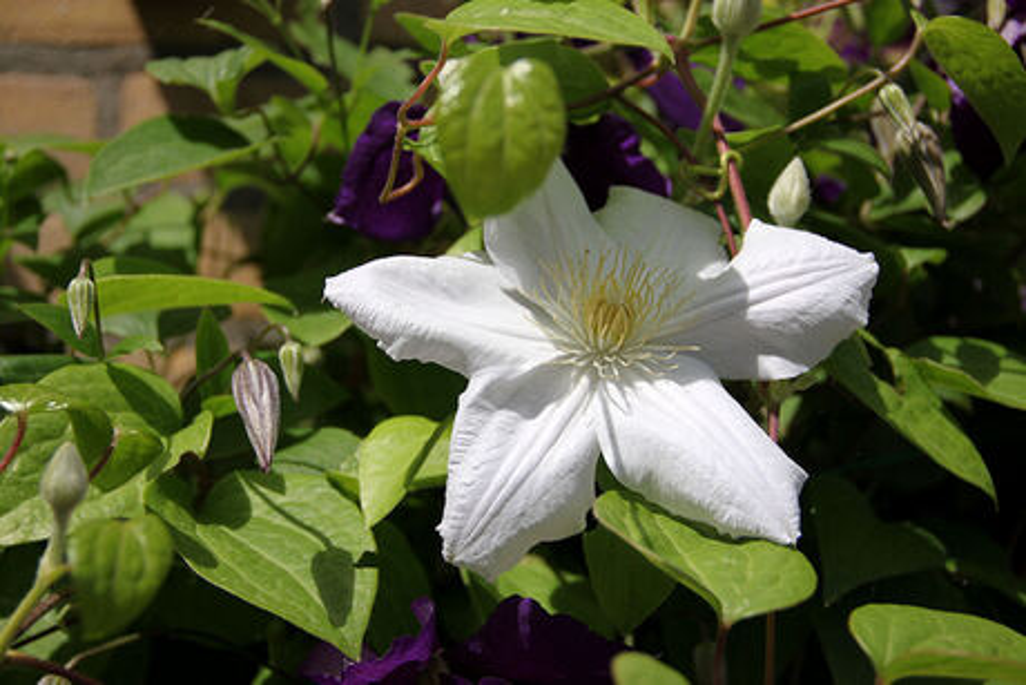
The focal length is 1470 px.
How far is the purple flower near (375, 177) located from the white petal near (440, 313)? Answer in a sentence.
=> Going straight from the purple flower near (375, 177) to the white petal near (440, 313) covers 4.1 inches.
width check, the green leaf near (279, 547) vs 3.4 inches: is it wider
=> No.
What's the grasp width for the white clematis flower near (610, 360)? Answer in a sentence.
=> For the white clematis flower near (610, 360), the width is 4.6 inches.
Do you know how wide the flower center is? Answer in a sentence.
=> The flower center is approximately 1.7 inches in width.
